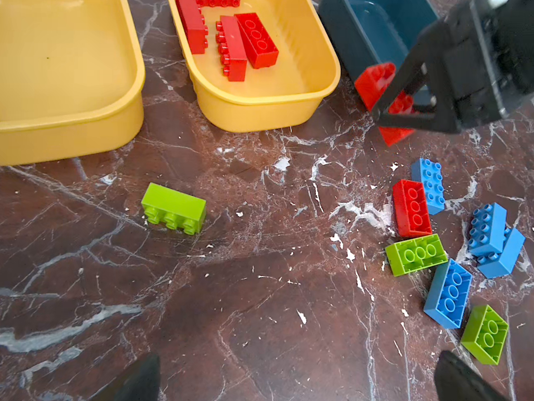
Horizontally in the image, which side of the green brick at (418, 254) is the gripper on?
left
Compared with the red lego at (258, 43), is the green brick at (418, 254) on the right or the left in the picture?
right
is the red lego at (258, 43) down or up from the blue brick at (448, 293) in the photo? one word answer
up
Is the green lego at (176, 209) currently to the left of your hand? True or false?
true
